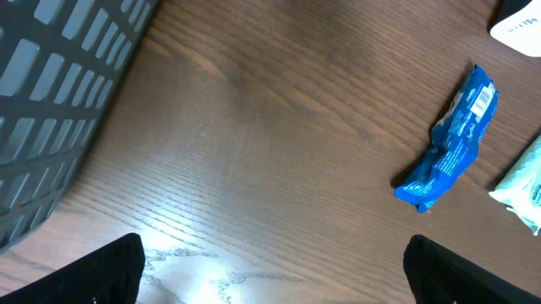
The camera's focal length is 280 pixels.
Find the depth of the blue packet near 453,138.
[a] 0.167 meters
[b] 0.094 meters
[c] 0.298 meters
c

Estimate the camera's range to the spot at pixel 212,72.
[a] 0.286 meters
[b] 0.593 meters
a

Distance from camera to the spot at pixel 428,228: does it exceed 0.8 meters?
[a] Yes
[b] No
b

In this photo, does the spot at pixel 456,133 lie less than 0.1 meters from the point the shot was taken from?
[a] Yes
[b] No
b

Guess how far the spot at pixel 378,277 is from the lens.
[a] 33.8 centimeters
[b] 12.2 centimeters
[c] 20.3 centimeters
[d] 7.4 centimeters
a

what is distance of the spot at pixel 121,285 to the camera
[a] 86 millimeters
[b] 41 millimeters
a

